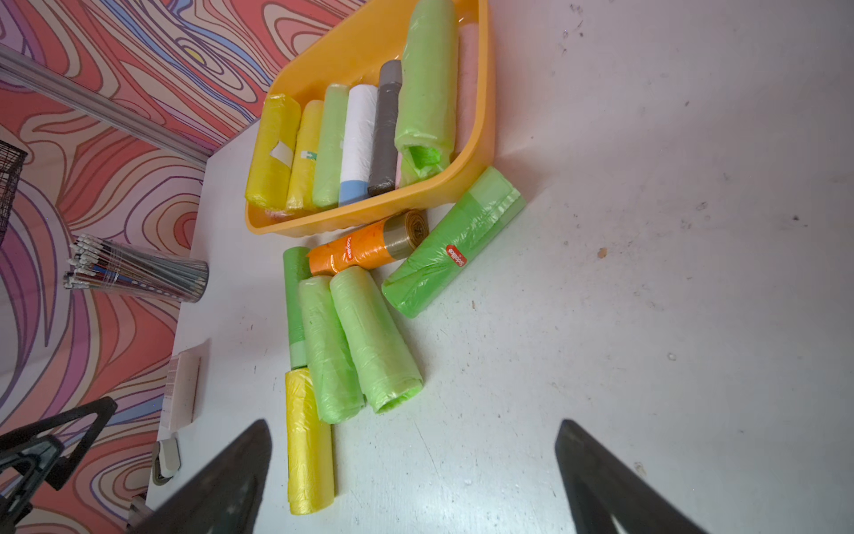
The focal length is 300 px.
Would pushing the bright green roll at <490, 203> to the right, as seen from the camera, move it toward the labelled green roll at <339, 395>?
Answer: No
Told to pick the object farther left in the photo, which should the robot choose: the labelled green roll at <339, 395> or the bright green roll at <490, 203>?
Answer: The labelled green roll
